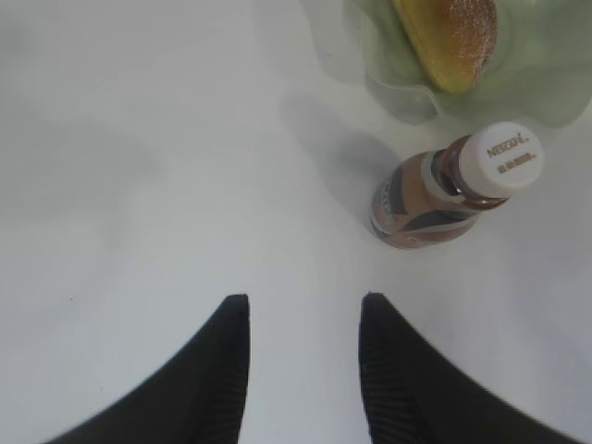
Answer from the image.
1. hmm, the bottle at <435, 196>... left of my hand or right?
Right
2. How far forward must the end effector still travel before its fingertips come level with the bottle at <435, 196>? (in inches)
Approx. 4.9 in
